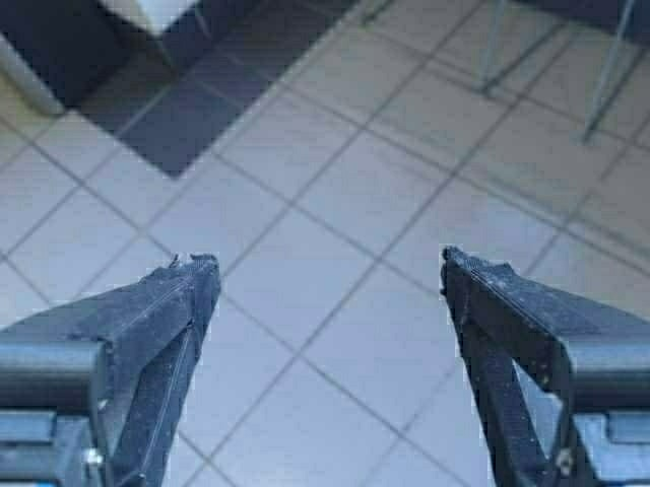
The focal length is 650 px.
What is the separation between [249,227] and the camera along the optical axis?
1.557m

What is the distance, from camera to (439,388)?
4.266 feet

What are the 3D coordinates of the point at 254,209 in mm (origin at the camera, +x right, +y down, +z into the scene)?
(-243, -39, 1577)

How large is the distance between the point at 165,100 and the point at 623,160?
118.5 cm

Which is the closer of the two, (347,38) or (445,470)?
(445,470)

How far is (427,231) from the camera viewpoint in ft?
4.808

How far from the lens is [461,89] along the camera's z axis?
5.289ft

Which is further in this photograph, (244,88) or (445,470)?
(244,88)

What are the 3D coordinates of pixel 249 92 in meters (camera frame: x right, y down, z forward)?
(-0.282, -0.356, 1.744)

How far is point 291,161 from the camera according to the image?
162.1 cm

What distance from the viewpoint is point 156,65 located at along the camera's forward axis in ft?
6.133

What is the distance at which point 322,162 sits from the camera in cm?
160.2

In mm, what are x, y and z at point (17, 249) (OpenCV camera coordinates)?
(-856, 60, 1648)

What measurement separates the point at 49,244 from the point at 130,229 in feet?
0.718

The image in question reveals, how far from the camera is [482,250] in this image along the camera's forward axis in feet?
4.648

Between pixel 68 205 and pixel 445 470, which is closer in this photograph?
pixel 445 470

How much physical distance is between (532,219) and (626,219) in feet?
0.620

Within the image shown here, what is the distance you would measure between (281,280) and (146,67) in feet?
2.697

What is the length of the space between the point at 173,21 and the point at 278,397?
102.1 cm

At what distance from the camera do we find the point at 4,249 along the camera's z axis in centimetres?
165.3

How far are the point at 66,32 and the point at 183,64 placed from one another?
0.314 m
